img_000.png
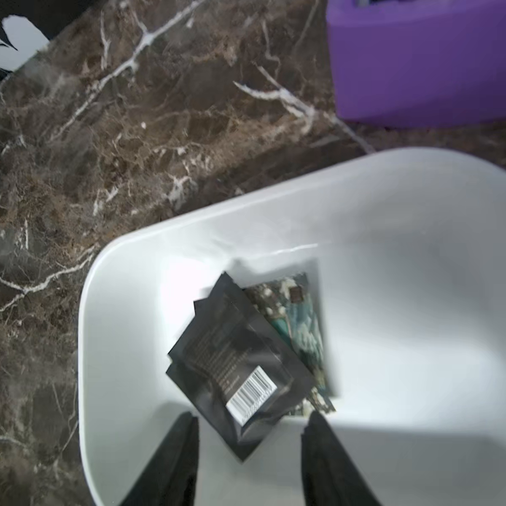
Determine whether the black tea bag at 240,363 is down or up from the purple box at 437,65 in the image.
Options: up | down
down
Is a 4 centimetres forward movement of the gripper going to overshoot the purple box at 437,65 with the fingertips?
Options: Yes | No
No
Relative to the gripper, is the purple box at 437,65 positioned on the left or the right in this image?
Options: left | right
right
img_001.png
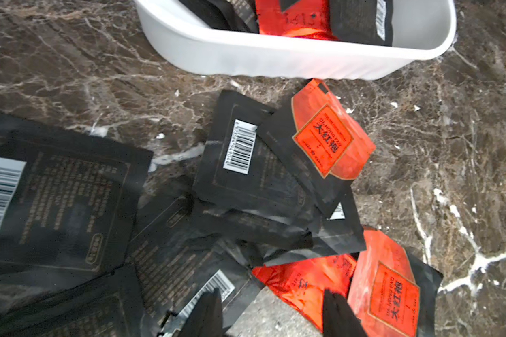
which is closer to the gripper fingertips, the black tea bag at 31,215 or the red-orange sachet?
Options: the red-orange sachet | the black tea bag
the red-orange sachet
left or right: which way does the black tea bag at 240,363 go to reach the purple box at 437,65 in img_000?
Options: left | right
right
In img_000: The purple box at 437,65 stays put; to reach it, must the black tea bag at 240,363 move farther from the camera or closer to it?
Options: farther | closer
closer
